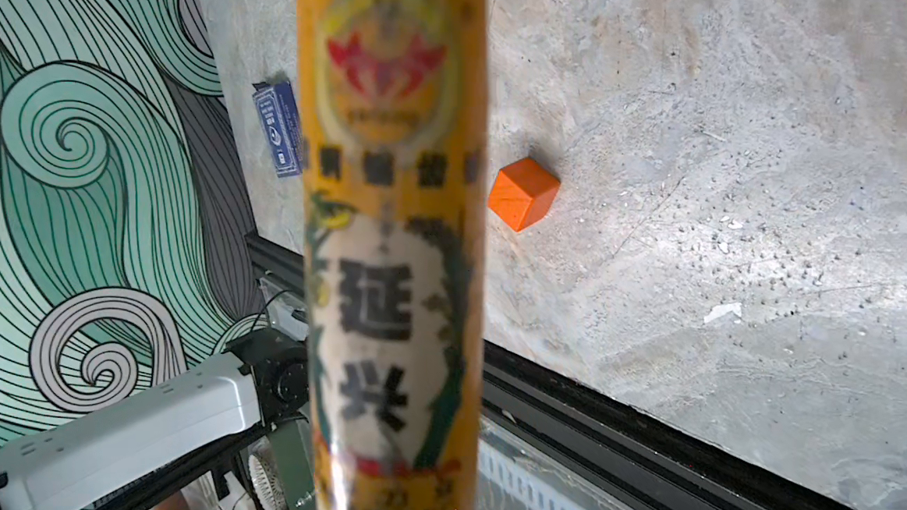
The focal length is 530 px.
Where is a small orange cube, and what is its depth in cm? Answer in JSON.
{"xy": [526, 189], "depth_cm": 32.4}
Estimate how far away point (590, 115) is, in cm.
30.3
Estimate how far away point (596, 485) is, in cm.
38.8
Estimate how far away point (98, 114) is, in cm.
67.6
